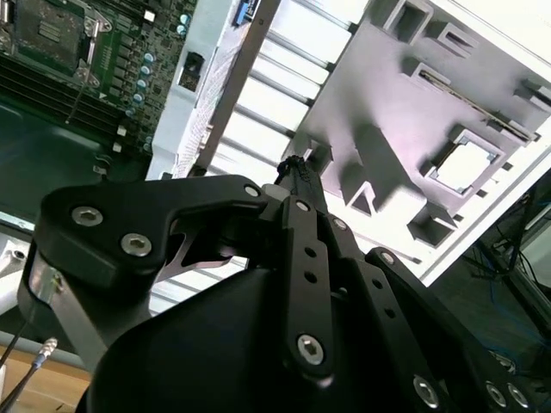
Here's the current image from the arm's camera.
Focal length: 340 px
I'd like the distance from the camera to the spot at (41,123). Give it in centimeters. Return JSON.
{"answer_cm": 35.2}
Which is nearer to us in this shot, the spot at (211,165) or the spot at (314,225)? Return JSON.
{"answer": "spot at (314,225)"}
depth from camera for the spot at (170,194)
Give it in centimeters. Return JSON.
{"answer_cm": 9.6}
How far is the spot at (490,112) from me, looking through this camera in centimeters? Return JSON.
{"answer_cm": 34.6}
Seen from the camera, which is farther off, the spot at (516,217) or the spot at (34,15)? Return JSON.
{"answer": "spot at (516,217)"}
